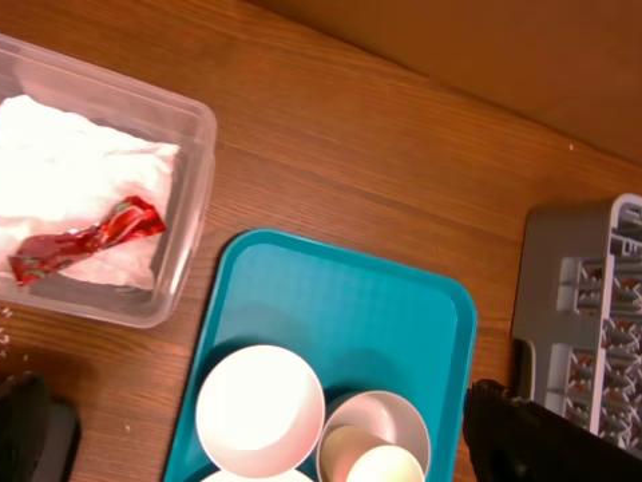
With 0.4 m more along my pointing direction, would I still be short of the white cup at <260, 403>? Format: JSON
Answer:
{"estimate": false}
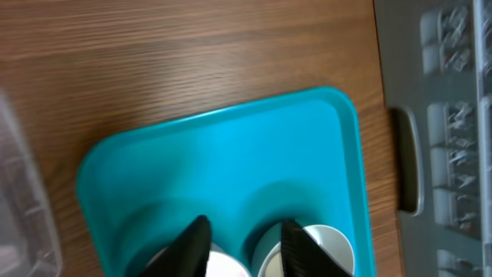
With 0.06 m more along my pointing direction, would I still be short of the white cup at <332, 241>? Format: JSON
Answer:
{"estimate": true}
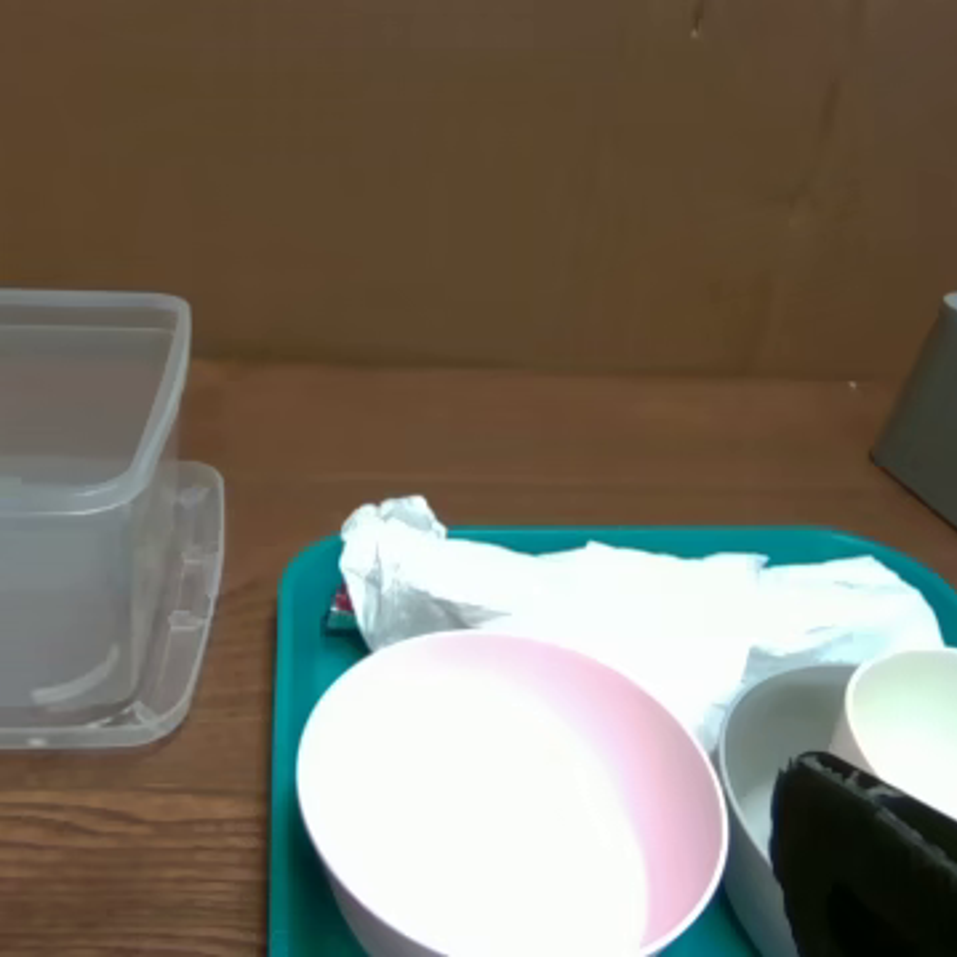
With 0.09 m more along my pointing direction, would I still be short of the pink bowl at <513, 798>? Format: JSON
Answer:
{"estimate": true}
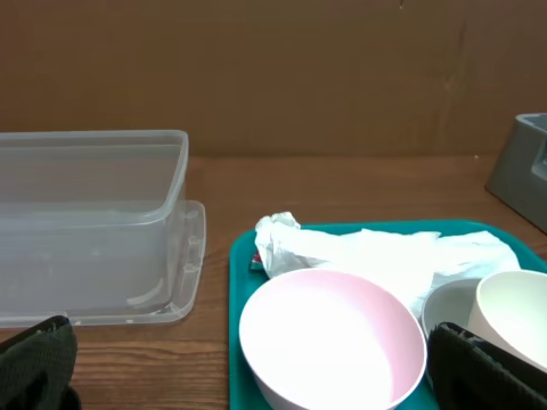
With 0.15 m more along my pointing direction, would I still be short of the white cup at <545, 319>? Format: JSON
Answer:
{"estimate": false}
